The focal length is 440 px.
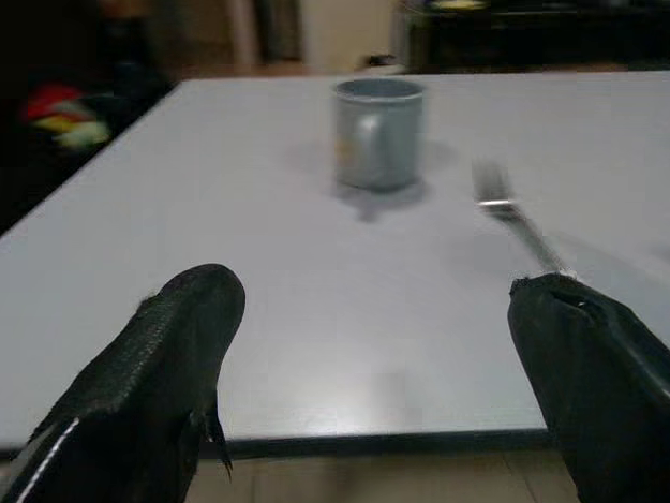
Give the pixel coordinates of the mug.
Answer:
(378, 134)

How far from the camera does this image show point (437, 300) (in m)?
0.258

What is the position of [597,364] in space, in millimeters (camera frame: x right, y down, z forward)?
(42, 18, 70)

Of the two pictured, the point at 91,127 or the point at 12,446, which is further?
the point at 91,127

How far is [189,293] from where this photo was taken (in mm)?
82

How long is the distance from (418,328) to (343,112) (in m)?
0.194

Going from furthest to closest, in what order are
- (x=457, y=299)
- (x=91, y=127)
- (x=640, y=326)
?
(x=91, y=127) → (x=457, y=299) → (x=640, y=326)

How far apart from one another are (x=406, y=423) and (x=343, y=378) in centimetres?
3.8

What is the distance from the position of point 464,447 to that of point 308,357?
0.278 ft

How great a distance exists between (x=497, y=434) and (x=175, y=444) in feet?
0.527

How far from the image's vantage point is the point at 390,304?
0.257m

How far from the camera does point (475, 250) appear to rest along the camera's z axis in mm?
301

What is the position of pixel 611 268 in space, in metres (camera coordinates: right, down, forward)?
(0.179, 0.011, 0.279)

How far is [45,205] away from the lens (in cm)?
37.3

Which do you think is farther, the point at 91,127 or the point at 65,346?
the point at 91,127

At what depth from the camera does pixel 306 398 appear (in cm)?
20.5

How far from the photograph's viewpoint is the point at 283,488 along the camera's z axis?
0.804 m

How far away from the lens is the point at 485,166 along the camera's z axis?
1.358 ft
